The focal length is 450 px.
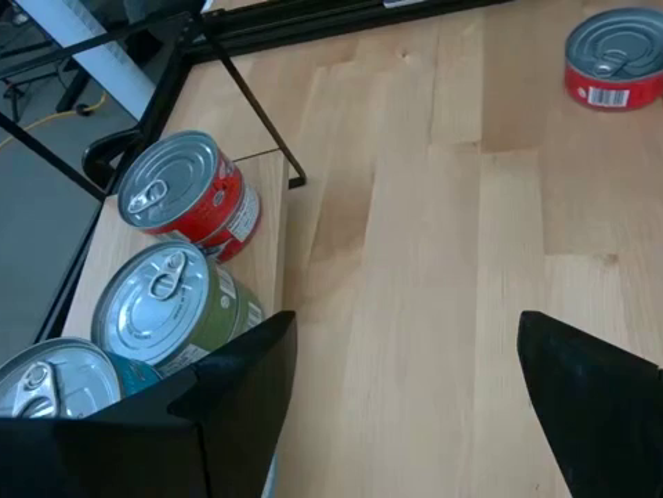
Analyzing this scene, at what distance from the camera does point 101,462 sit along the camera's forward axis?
4.2cm

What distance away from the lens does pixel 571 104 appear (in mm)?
362

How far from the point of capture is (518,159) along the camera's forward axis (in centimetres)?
35.4

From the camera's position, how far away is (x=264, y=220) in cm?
36.4

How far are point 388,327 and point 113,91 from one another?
1849mm

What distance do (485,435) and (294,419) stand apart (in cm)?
13.1

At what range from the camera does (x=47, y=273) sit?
189.6 cm

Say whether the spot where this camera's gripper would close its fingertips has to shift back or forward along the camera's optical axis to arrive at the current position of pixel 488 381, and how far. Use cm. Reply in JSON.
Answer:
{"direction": "forward", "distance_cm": 17.3}

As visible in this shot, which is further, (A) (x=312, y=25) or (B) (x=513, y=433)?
(A) (x=312, y=25)

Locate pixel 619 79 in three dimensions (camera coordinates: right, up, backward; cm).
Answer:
(22.1, 13.0, -32.3)

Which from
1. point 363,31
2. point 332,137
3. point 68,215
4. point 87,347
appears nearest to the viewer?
point 87,347

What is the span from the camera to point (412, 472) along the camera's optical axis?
0.272 metres

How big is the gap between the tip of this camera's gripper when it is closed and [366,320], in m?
0.229

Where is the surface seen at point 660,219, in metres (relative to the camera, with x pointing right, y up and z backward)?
(0.227, 0.021, -0.288)

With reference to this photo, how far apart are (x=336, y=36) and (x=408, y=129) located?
19.1 cm

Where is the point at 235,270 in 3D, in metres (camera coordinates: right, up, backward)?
(-0.072, -0.016, -0.349)

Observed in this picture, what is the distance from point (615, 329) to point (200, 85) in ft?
1.734

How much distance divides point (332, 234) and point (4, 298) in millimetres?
2025

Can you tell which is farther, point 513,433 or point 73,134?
point 73,134

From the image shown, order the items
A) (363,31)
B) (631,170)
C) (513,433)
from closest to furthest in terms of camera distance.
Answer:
1. (513,433)
2. (631,170)
3. (363,31)

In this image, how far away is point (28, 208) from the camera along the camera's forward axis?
216.7cm

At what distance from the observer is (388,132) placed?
42.2cm

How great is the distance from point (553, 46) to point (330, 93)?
22.4 centimetres

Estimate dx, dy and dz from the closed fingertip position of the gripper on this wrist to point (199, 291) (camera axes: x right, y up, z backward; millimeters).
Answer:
(-96, -5, -161)

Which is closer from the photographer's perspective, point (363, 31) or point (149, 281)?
point (149, 281)

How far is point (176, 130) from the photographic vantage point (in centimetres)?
54.8

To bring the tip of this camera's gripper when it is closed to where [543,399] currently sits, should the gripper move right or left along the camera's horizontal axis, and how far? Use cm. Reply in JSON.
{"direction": "right", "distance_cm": 2.5}
